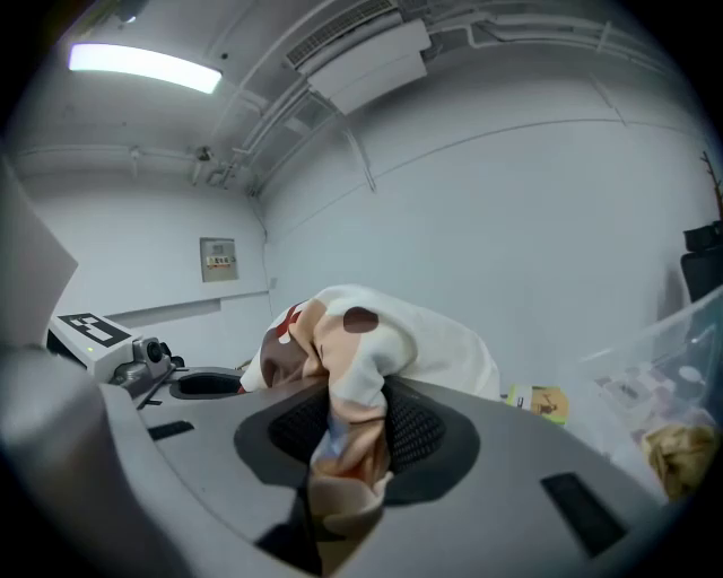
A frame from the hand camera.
Along the viewing direction, how far away is the surface at [229, 226]? Use a full sentence. As far as I can tell, the surface at [229, 226] is 1.85 m from the camera.
Measure how far the surface at [433, 225] and the surface at [377, 288] are from each other. Use a full sentence. The straight-line distance between the surface at [433, 225] and the surface at [377, 288] is 0.67 m.
Measure how far the surface at [225, 266] and the surface at [349, 248] are from each other. Use a full sentence. The real-world distance between the surface at [225, 266] and the surface at [349, 248] is approximately 1.59 m.
Give me the range from the camera to the surface at [489, 295]. Use a full sentence. The range from the camera to the surface at [489, 295] is 1.00 m.
Depth of the surface at [225, 266] from the viewer? Use a full sentence. The camera depth at the surface at [225, 266] is 1.78 m.
Estimate the camera's range to the surface at [349, 248]. Use a full sentence. Along the camera's viewing axis, the surface at [349, 248] is 1.55 m out.
What depth does the camera see the surface at [377, 288] at? Use a full sentence. The surface at [377, 288] appears at a camera distance of 1.45 m.
